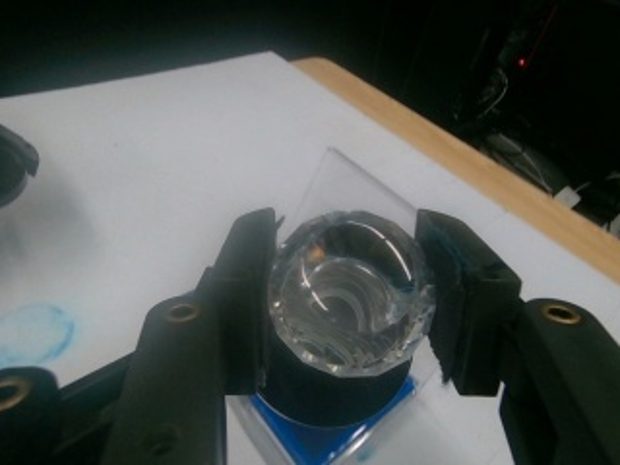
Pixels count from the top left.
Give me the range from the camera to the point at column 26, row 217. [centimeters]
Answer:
32 cm.
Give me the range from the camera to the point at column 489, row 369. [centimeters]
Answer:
8 cm.
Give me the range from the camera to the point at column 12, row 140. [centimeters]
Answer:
26 cm.
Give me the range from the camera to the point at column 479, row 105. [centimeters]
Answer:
179 cm.
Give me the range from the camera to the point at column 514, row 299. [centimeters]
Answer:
8 cm.
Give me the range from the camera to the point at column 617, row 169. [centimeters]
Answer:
152 cm.
